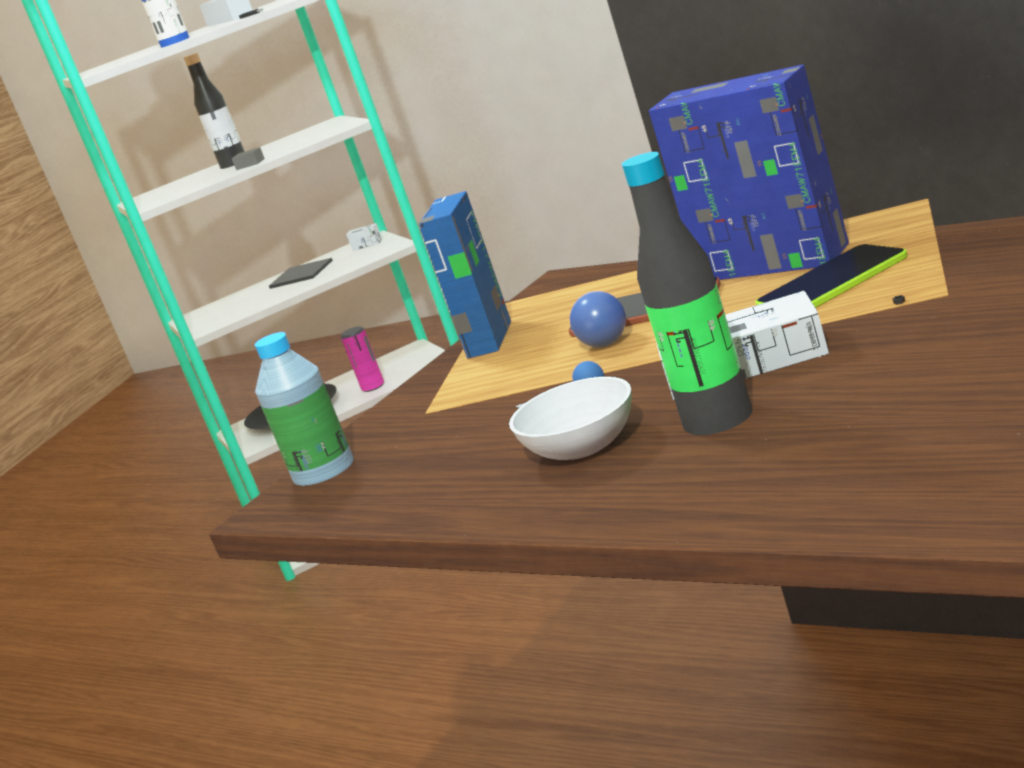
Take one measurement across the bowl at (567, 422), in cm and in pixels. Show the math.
Actual size ~ 9.9 cm
Edges: (518, 439), (630, 401)
Size in the image = sqrt((630 - 518)**2 + (439 - 401)**2) = 118 px
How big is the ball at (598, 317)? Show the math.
Actual size ~ 5.6 cm
Edges: (598, 291), (598, 347)
Size in the image = 347 - 291 = 56 px
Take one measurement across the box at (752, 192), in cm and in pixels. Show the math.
Actual size ~ 20.1 cm
Edges: (725, 81), (773, 272)
Size in the image = sqrt((773 - 725)**2 + (272 - 81)**2) = 197 px
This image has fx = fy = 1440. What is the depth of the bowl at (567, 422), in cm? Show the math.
Distance from the camera = focal length * actual size / size in the image = 1440 * 9.9 / 118 = 120.8 cm
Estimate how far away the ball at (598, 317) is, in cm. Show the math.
Distance from the camera = focal length * actual size / size in the image = 1440 * 5.6 / 56 = 144.0 cm
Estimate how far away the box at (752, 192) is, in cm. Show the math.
Distance from the camera = focal length * actual size / size in the image = 1440 * 20.1 / 197 = 146.9 cm
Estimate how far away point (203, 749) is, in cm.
248.5
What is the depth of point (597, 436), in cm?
118.9
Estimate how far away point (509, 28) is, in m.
3.956
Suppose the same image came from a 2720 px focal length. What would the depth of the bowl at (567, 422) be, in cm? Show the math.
Distance from the camera = focal length * actual size / size in the image = 2720 * 9.9 / 118 = 228.2 cm
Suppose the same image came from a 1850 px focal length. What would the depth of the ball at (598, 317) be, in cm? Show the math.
Distance from the camera = focal length * actual size / size in the image = 1850 * 5.6 / 56 = 185.0 cm
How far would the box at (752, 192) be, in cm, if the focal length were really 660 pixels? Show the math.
Distance from the camera = focal length * actual size / size in the image = 660 * 20.1 / 197 = 67.3 cm
